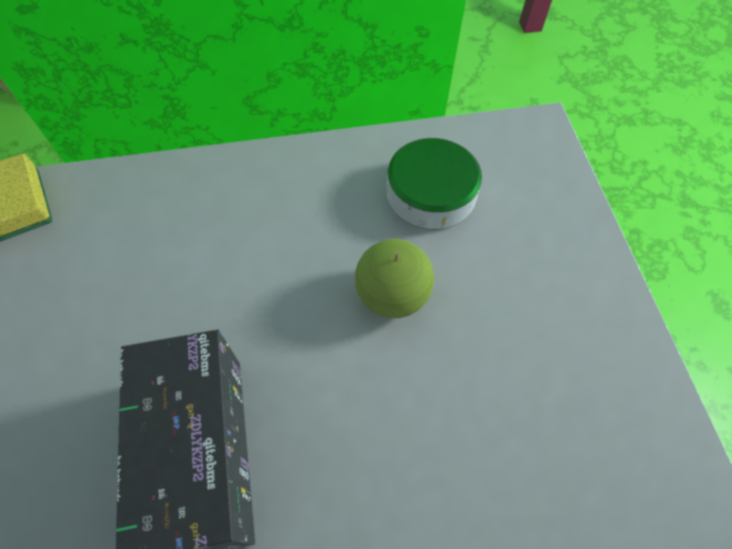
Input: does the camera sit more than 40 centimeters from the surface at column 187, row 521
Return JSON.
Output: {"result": false}
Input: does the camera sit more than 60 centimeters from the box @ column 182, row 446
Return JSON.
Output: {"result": false}
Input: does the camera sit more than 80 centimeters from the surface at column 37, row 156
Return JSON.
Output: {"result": true}
